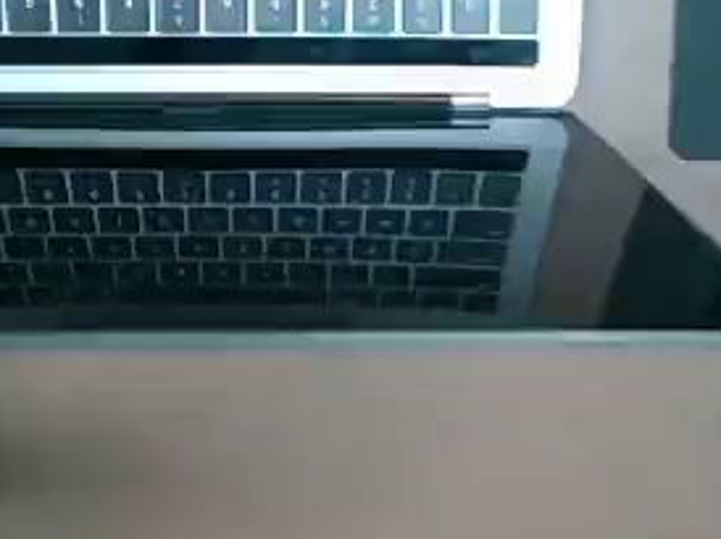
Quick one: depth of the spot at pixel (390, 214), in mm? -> Estimated at 291 mm.
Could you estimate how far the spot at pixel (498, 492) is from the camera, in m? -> About 0.449 m from the camera.
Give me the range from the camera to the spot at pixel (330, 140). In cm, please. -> I'd estimate 36.6 cm.
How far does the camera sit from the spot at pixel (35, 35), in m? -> About 0.394 m.
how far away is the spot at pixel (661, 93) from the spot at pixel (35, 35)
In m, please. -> Straight line: 0.251 m.
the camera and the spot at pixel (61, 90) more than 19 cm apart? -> Yes.
